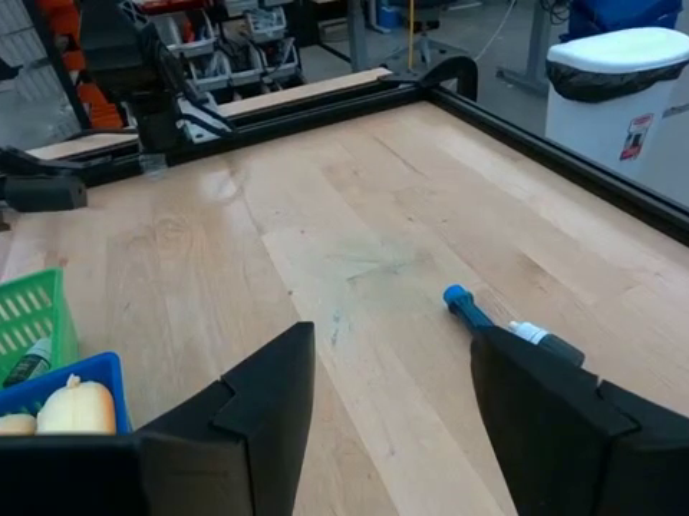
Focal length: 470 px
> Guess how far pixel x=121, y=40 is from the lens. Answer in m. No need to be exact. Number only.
0.47
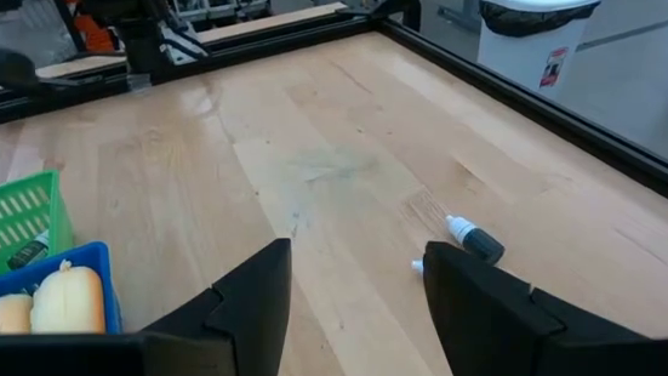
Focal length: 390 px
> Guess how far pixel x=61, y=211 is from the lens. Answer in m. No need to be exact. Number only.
0.29
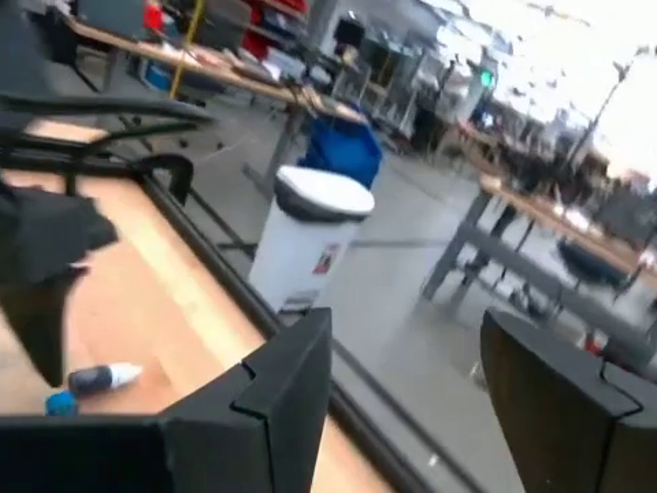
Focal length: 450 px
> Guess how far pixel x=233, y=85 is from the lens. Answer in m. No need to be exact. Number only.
2.35
